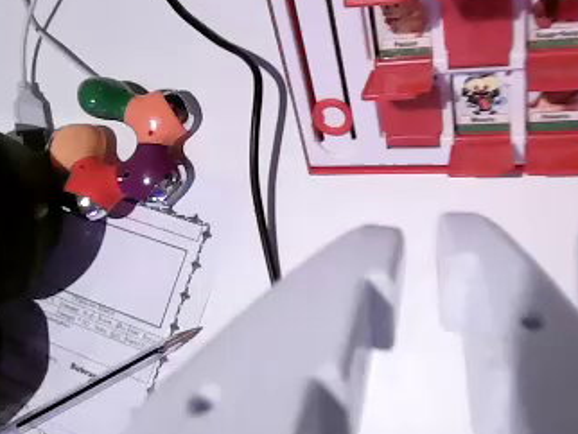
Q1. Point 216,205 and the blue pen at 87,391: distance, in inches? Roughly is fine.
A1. 5 in

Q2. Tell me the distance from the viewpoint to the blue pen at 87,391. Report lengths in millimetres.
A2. 348 mm

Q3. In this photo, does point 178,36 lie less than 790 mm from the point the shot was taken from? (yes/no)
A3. Yes

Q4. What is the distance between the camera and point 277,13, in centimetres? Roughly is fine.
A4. 26 cm

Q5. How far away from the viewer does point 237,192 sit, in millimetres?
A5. 330 mm

